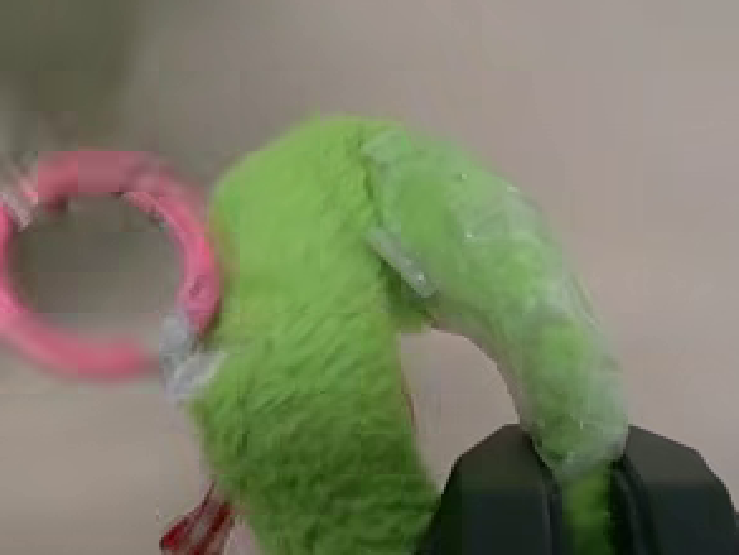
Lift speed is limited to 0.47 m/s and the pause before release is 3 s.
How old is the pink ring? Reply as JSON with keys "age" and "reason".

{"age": null, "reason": "The photo can't show how old it is."}

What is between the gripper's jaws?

One end of the fuzzy green object

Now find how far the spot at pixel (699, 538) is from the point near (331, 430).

about 3.7 centimeters

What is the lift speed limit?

The lift speed limit is 0.47 m/s.

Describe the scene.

A dark gripper holds one end of a fuzzy, bright green object, part of which is covered in clear plastic. A pink ring is beside it on the left, and a shiny red piece shows near the bottom. The background is plain, blurry and greyish.

